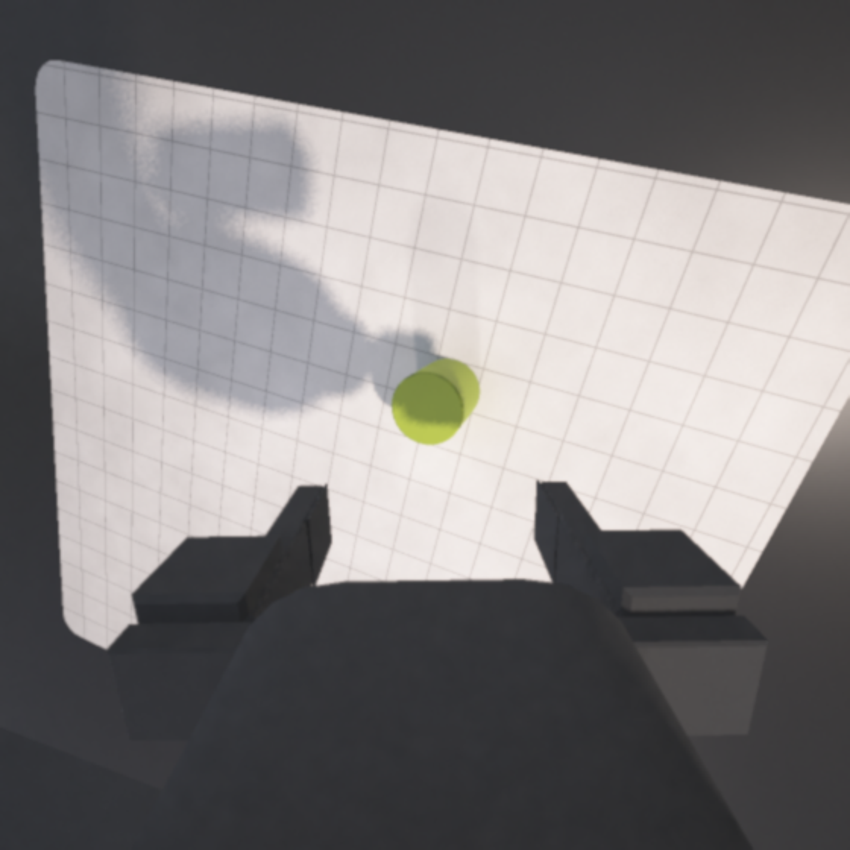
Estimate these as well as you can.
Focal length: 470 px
Along the line the hand is pointing, how far ahead of the fingertips does the cylinder near x=434, y=401 lie? [m]

0.082 m

For a straight-on approach to the cylinder near x=434, y=401, what lateral and vertical repositioning does the gripper need first? [m]

right: 0.002 m, up: 0.010 m

Figure out if the end effector must move up or down in its own image frame to point at the spot at pixel x=277, y=76.

up

After going 0.36 m forward, am I still short of the spot at pixel x=82, y=459?

no

